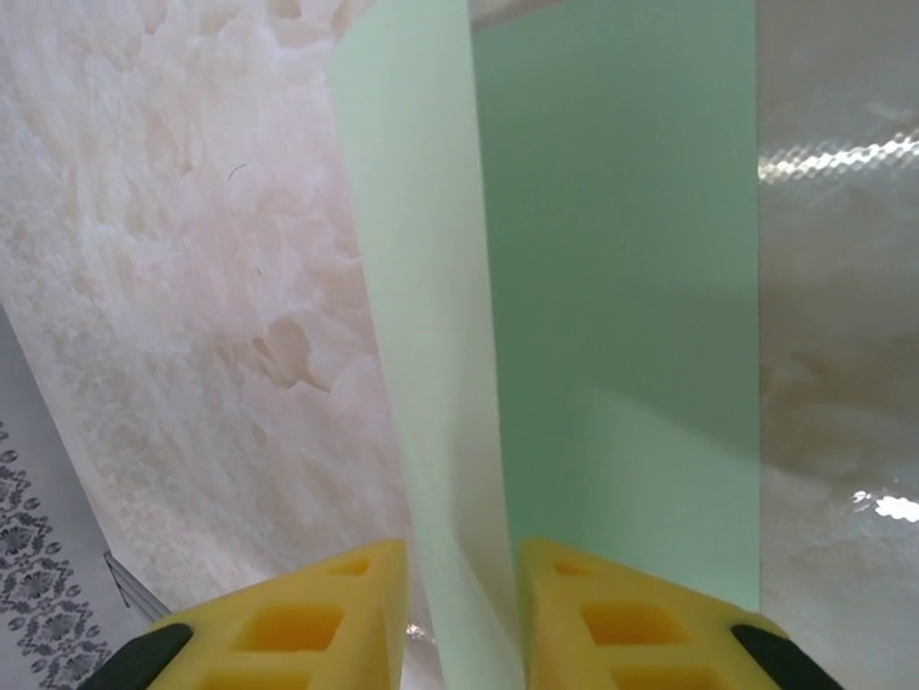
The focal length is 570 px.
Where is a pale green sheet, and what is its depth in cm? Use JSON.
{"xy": [618, 104], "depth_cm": 9.2}
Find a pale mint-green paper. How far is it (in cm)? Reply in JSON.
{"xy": [399, 78], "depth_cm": 11.8}
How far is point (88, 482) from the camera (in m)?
0.552
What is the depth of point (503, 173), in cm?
10.8
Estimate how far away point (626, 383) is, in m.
0.106
